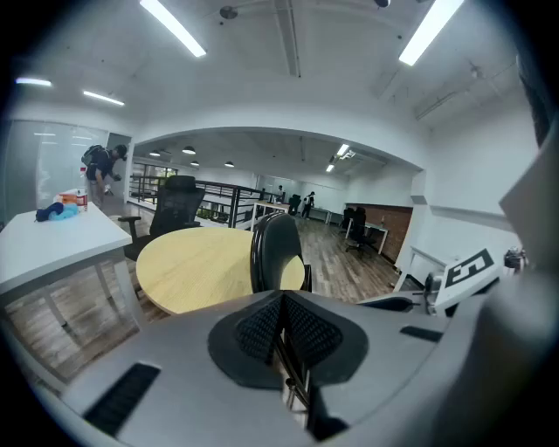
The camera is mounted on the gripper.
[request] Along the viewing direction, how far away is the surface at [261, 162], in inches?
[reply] 218.8 inches
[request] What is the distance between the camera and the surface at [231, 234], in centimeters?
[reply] 73.9 centimeters
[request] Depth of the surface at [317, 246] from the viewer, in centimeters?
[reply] 320.0 centimeters
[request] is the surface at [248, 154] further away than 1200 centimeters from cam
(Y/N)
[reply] N
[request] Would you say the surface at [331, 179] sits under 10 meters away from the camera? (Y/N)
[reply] Y
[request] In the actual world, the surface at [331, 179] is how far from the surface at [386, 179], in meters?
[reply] 2.340 meters
